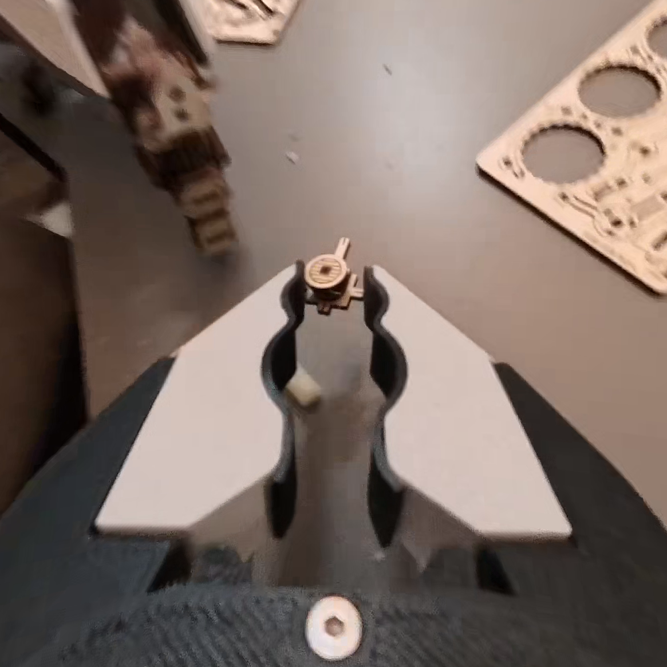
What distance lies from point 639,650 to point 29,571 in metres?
0.073

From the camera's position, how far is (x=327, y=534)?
16.3 cm

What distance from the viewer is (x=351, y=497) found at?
0.166 meters

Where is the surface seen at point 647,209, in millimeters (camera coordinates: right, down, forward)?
(123, -49, 176)

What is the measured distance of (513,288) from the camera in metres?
0.179

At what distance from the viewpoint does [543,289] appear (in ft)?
0.579

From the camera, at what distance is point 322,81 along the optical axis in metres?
0.236

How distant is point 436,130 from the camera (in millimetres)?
211

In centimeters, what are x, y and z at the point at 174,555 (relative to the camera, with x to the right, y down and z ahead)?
(-2.1, 2.9, 6.3)

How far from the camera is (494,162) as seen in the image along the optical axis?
0.195 metres

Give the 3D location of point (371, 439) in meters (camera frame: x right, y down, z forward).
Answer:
(0.014, 0.038, 0.171)

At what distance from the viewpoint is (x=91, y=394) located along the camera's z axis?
7.85 inches

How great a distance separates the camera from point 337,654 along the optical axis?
0.054 metres

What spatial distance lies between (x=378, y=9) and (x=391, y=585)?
27.6cm
